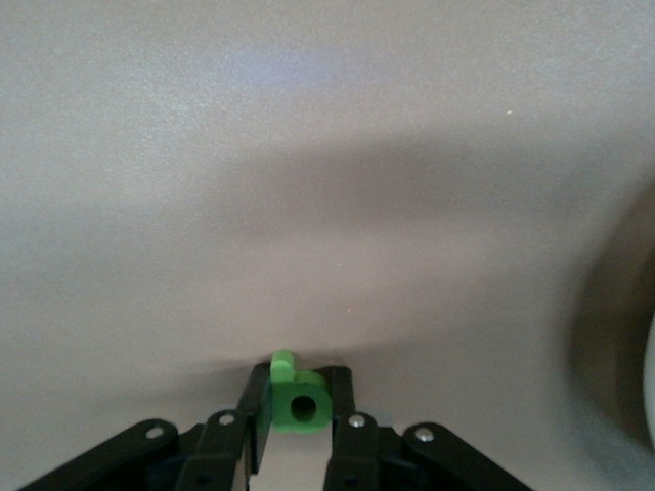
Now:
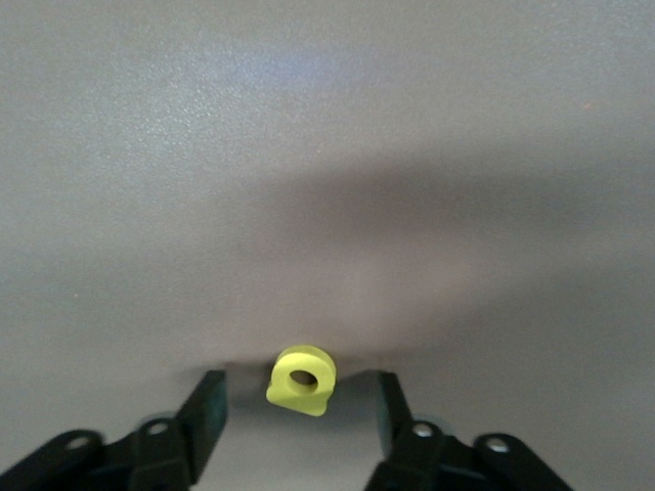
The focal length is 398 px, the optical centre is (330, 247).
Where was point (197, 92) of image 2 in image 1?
[4, 272]
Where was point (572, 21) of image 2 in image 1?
[336, 242]
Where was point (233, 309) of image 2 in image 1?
[50, 451]
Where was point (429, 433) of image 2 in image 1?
on the gripper
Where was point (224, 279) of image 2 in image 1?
[40, 426]
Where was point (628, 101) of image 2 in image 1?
[387, 309]
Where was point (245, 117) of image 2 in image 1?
[50, 296]
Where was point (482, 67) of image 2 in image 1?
[259, 272]
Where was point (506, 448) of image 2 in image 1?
on the gripper
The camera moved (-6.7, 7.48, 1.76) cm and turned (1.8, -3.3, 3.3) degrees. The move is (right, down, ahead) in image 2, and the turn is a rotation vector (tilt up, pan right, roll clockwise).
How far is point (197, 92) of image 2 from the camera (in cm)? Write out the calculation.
In image 1: (4, 272)
Lens distortion: small
With the camera's turn undone = (4, 272) rotated by (-1.8, 3.3, -3.3) degrees = (42, 301)
Shift in y = 301 - 92 = 209 px
Pixels from centre = 301 - 247 = 54 px
Depth = (focal length · move down - pixels from centre · move ahead) / shift = (398 · 7.48 - 54 · 1.76) / 209 = (2977.04 - 95.04) / 209 = 2882 / 209 = 13.8 cm
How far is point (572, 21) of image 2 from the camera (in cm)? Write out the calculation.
In image 1: (336, 242)
Lens distortion: small
With the camera's turn undone = (336, 242) rotated by (-1.8, 3.3, -3.3) degrees = (359, 254)
Shift in y = 254 - 21 = 233 px
Pixels from centre = 254 - 247 = 7 px
Depth = (focal length · move down - pixels from centre · move ahead) / shift = (398 · 7.48 - 7 · 1.76) / 233 = (2977.04 - 12.32) / 233 = 2964.72 / 233 = 12.7 cm
